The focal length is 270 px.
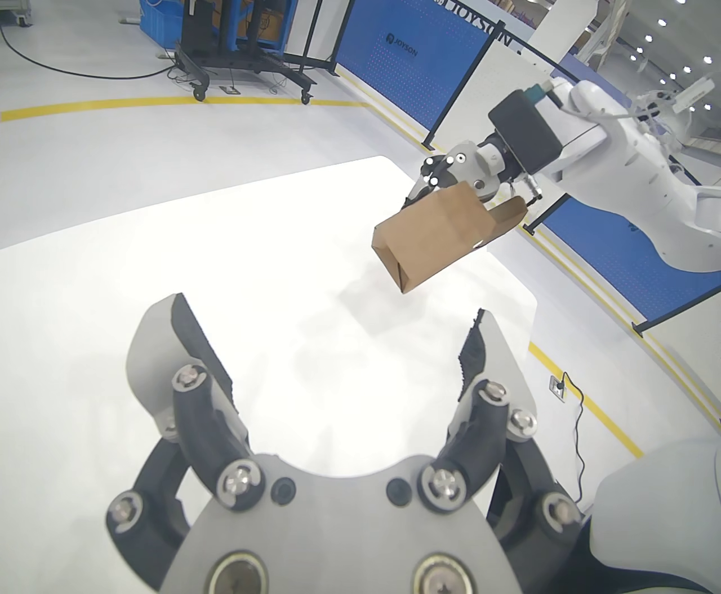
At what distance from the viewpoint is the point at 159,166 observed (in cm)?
124.2

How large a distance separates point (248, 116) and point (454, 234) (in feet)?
6.783

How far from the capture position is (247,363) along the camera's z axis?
29.9 centimetres

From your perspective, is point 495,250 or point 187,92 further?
point 495,250

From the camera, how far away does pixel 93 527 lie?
0.587 ft

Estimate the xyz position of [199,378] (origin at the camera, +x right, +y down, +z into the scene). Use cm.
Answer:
(-3.9, 2.1, 7.1)

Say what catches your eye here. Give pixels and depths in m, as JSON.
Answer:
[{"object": "equipment cart", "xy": [236, 50], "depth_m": 1.983}, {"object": "carton", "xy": [440, 236], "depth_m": 0.297}]

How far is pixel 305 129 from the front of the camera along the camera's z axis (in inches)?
78.86

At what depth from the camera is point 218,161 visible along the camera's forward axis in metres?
1.423

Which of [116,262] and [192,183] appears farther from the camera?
[192,183]

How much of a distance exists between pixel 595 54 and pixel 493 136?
3583mm

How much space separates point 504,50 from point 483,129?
2.085ft

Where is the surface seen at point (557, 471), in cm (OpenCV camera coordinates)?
(99.5, 80.3, 118.7)

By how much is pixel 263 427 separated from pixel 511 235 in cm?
282.4

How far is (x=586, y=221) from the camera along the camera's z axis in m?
2.403

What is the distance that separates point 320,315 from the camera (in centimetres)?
37.8

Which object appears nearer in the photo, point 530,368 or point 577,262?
point 530,368

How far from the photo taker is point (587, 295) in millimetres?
2363
